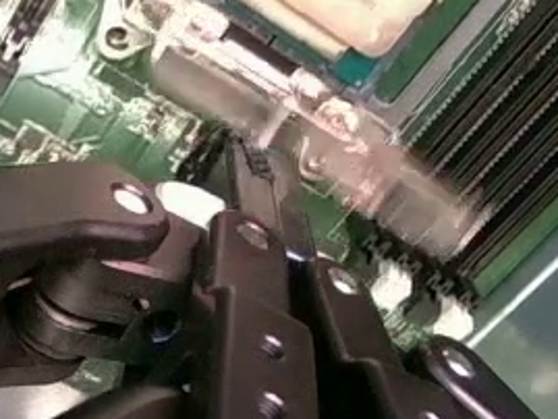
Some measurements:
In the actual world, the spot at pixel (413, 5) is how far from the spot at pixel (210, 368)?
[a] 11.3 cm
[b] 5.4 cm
a
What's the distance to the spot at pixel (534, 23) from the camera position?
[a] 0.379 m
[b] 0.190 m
b
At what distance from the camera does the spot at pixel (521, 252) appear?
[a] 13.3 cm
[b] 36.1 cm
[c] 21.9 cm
c
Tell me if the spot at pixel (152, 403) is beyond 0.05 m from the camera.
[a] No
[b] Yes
b
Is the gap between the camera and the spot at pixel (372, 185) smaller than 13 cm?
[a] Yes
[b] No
b
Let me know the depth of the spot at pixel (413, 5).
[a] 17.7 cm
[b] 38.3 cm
a
